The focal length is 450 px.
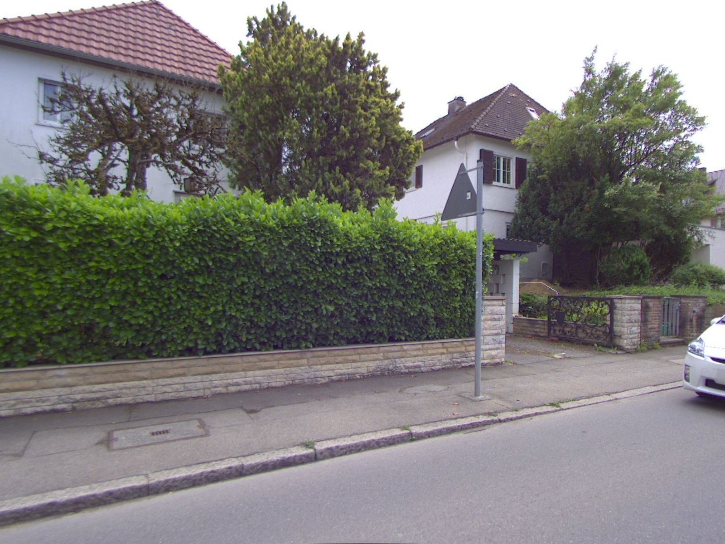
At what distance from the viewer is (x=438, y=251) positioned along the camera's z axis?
6875 millimetres

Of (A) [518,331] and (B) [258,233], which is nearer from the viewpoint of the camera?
(B) [258,233]

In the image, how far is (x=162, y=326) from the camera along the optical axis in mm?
5081

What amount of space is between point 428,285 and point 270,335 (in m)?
2.56

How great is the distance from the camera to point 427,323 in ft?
23.4

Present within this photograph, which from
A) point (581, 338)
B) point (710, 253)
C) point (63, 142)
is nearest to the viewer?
point (63, 142)

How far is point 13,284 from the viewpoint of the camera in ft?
14.5

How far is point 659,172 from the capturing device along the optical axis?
14.1 metres

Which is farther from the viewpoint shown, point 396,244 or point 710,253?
point 710,253

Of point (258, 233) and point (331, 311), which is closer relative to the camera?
point (258, 233)

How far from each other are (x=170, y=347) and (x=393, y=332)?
3.15 meters

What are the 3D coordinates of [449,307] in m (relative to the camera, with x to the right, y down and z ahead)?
(1.42, 0.55, 7.28)

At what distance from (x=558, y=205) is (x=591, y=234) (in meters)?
1.51

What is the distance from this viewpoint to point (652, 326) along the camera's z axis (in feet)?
33.4

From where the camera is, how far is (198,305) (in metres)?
5.24

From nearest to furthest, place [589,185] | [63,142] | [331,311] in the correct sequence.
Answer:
[331,311] < [63,142] < [589,185]

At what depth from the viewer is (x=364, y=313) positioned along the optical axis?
6.42m

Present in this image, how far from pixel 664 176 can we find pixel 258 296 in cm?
1406

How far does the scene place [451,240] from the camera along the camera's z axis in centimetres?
705

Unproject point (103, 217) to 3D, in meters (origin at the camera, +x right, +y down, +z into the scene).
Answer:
(-2.66, -0.54, 4.63)

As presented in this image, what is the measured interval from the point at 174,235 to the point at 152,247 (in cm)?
25

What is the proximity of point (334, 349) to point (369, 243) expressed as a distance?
1.50 meters

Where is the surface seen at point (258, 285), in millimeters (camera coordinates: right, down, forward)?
(-1298, 167, 5573)
